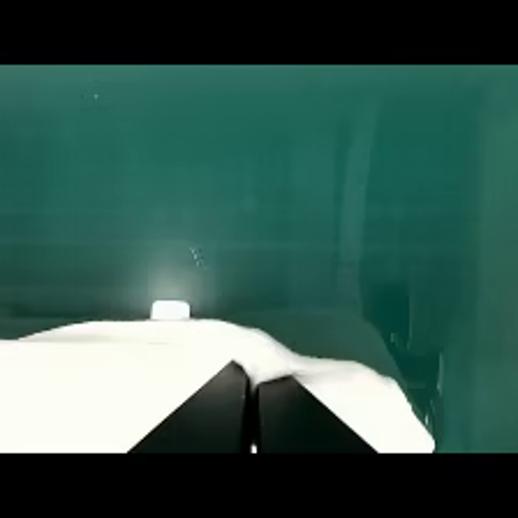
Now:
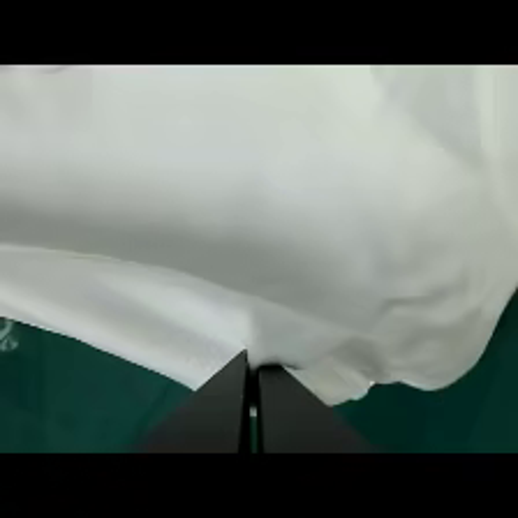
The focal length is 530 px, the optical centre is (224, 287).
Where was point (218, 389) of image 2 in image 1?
on the gripper
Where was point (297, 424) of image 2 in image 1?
on the gripper
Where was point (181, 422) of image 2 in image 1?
on the gripper
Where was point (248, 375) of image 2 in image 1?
on the gripper
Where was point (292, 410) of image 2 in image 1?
on the gripper
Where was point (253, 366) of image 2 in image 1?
on the gripper
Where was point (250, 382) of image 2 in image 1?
on the gripper
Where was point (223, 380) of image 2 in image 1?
on the gripper
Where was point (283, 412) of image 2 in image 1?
on the gripper
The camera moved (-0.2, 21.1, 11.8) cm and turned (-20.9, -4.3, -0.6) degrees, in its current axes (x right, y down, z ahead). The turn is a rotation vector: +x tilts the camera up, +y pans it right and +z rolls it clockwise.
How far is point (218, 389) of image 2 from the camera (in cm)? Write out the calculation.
Match in image 1: it moves with the camera, so can't triangulate
Depth: about 13.3 cm
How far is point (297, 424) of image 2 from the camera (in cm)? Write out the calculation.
Match in image 1: it moves with the camera, so can't triangulate
Depth: about 11.3 cm
